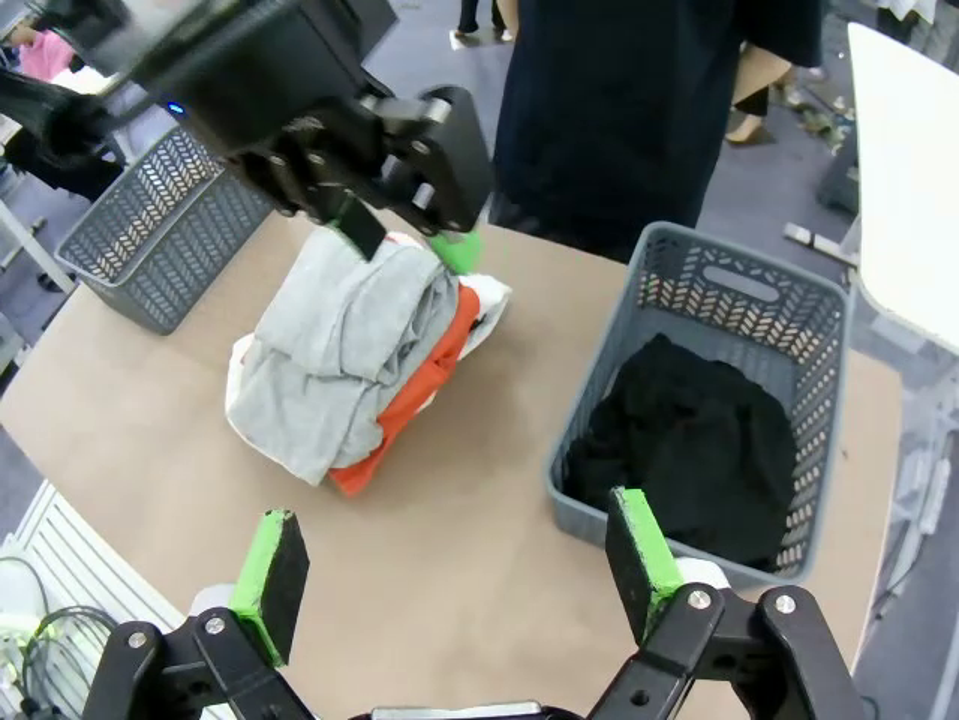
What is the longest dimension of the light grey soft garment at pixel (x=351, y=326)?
24.2 cm.
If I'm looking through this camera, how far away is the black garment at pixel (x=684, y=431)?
46.4 cm.
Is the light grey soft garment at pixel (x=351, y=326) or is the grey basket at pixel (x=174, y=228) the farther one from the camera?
The grey basket.
